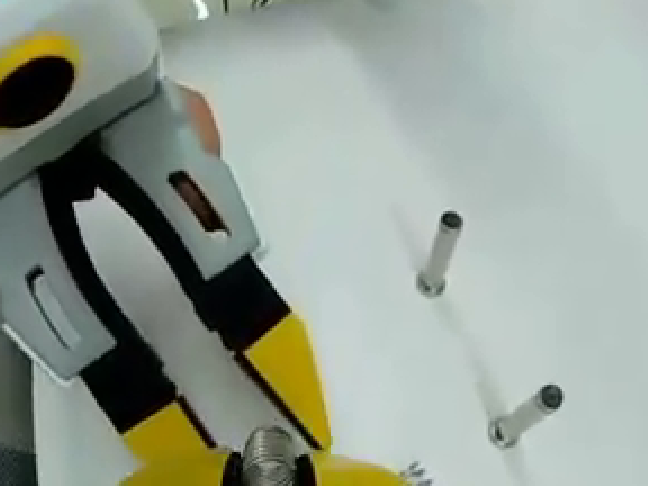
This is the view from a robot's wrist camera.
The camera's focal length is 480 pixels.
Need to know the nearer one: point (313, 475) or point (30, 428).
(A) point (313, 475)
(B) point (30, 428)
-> A
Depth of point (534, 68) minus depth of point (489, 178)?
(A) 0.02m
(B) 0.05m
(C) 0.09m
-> C
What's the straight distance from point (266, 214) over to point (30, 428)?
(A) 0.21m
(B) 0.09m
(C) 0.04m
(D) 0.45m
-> A
